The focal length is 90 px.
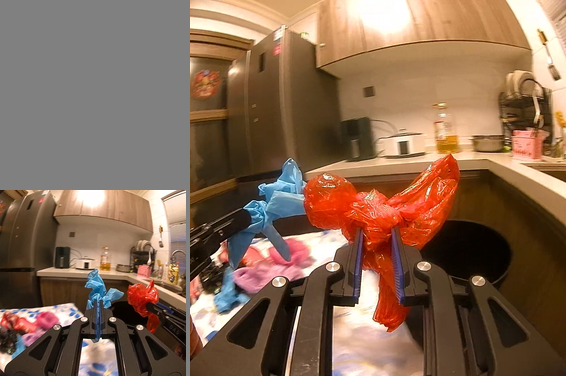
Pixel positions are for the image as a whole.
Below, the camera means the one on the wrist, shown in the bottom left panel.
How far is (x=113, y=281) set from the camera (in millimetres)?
912

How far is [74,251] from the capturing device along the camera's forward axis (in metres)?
1.288

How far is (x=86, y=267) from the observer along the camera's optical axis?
1062mm

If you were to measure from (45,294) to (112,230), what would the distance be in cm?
138.6

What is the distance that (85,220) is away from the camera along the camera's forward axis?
1.033 meters

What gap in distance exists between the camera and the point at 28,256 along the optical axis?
623 millimetres

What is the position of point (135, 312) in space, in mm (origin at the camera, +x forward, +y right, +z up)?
(440, 245, -174)

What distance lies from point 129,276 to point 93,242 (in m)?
0.839

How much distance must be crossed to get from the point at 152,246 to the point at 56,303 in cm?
160.1

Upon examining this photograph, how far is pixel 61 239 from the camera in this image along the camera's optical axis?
1.226 metres

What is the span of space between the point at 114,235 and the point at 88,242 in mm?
466

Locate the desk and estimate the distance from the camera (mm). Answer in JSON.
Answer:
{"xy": [64, 310], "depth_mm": 478}

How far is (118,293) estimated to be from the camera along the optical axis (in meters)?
0.149

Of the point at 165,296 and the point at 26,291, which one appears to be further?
the point at 26,291

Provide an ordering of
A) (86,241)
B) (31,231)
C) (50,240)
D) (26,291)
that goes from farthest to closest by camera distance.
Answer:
(86,241), (50,240), (26,291), (31,231)

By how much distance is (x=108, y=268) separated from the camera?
1202 millimetres

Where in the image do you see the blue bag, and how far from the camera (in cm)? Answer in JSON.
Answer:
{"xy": [98, 288], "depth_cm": 15.4}

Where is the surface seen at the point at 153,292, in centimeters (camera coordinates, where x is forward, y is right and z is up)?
(17.5, 14.6, -2.5)
